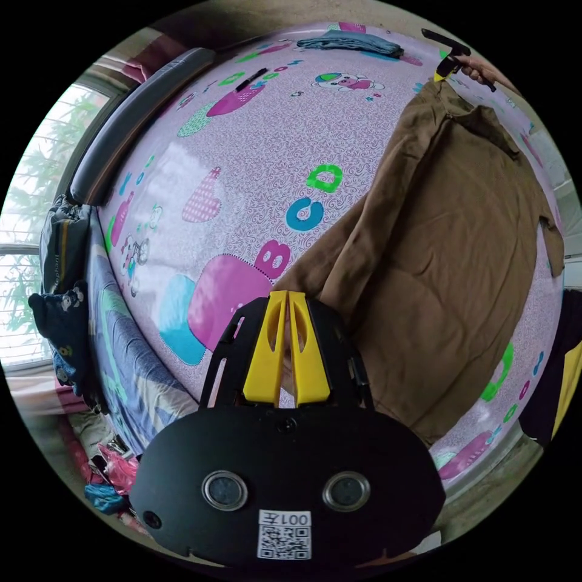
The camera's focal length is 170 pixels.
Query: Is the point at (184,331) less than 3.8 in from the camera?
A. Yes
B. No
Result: B. No
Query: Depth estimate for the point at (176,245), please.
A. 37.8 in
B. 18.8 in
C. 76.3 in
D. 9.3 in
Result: D. 9.3 in
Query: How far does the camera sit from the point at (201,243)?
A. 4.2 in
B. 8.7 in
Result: B. 8.7 in
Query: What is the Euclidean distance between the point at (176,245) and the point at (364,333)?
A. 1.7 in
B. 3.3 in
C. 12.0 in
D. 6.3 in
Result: C. 12.0 in
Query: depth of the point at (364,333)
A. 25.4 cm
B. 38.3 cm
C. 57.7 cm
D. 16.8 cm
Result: D. 16.8 cm
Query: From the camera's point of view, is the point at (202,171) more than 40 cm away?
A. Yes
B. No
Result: B. No
